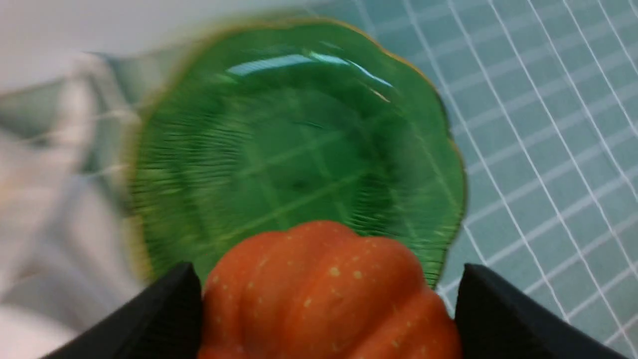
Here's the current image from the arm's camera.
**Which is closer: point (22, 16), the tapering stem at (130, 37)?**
not in view

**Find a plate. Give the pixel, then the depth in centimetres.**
(299, 150), 35.5 cm

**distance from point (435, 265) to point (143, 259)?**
21.4 cm

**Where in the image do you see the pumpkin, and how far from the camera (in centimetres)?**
(324, 294), 9.8 cm

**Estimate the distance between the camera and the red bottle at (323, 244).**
red bottle not visible

